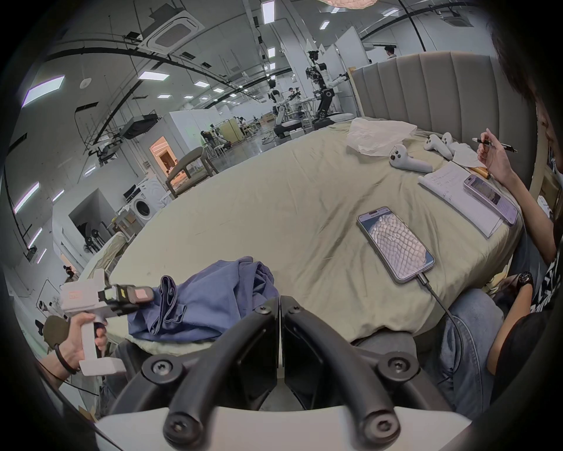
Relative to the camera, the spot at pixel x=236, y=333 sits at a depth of 6.7 cm.
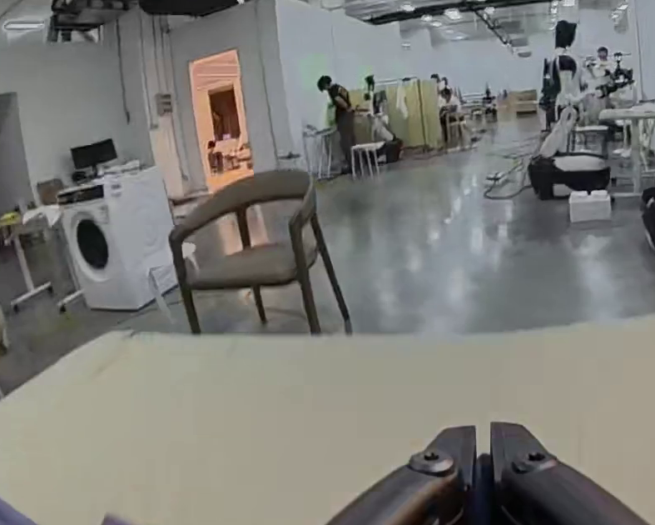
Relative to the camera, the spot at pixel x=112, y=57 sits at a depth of 772.5 cm.
